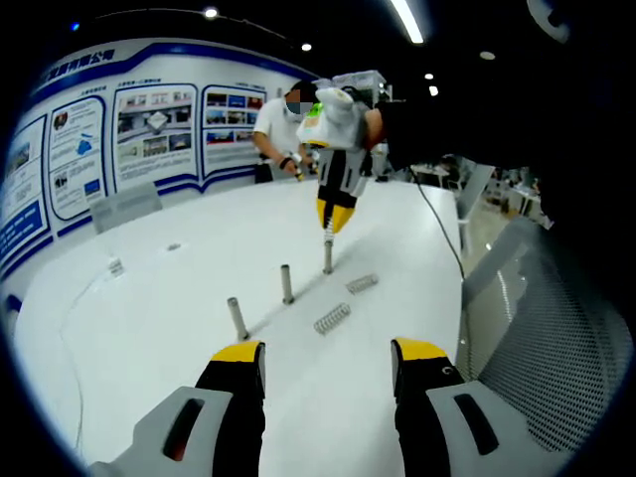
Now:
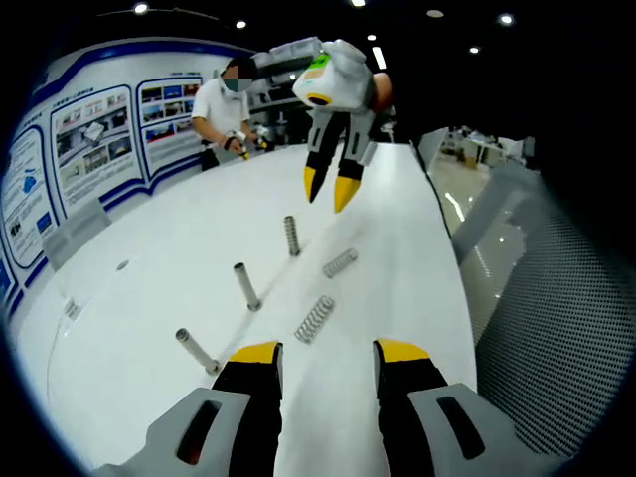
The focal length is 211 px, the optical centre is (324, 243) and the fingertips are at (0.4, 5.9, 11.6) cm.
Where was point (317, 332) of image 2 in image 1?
[332, 329]
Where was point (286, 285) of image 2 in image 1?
[316, 292]
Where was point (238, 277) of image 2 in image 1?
[281, 275]
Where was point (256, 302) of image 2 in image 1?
[291, 298]
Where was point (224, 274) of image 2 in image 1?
[263, 272]
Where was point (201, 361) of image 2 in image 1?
[238, 326]
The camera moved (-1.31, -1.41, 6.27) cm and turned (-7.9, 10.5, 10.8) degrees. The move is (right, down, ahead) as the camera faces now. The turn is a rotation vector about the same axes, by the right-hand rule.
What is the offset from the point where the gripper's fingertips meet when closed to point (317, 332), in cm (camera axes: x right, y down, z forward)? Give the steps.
Match in image 1: (332, 329)
Lens distortion: small
Without the rotation = (332, 329) rotated by (7.9, -10.5, -10.8) degrees = (307, 298)
Shift in y = 298 - 332 = -34 px
Pixels from centre = 298 - 243 = 55 px
Depth = (focal length · move down - pixels from centre · move ahead) / shift = (211 · (-1.41) - 55 · 6.27) / (-34) = (-297.51 - 344.85) / (-34) = -642.36 / (-34) = 18.9 cm
Right of the camera ≈ -0.7 cm
Down from the camera ≈ 8.5 cm
Offset = (right, down, depth) - fingertips = (-0.7, 8.5, 18.9) - (0.4, 5.9, 11.6) = (-1.1, 2.6, 7.3) cm
Between the fingers? no
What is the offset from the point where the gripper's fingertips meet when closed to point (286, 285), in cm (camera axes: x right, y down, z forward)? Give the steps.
Match in image 1: (316, 292)
Lens distortion: small
Without the rotation = (316, 292) rotated by (7.9, -10.5, -10.8) degrees = (284, 267)
Shift in y = 267 - 285 = -18 px
Pixels from centre = 267 - 243 = 24 px
Depth = (focal length · move down - pixels from centre · move ahead) / shift = (211 · (-1.41) - 24 · 6.27) / (-18) = (-297.51 - 150.48) / (-18) = -447.99 / (-18) = 24.9 cm
Right of the camera = (x - centre x) · depth / focal length = (286 - 324) · 24.9 / 211 = -4.5 cm
Down from the camera = (y - centre y) · depth / focal length = (285 - 243) · 24.9 / 211 = 5.0 cm
Offset = (right, down, depth) - fingertips = (-4.5, 5.0, 24.9) - (0.4, 5.9, 11.6) = (-4.9, -0.9, 13.3) cm
Between the fingers? no
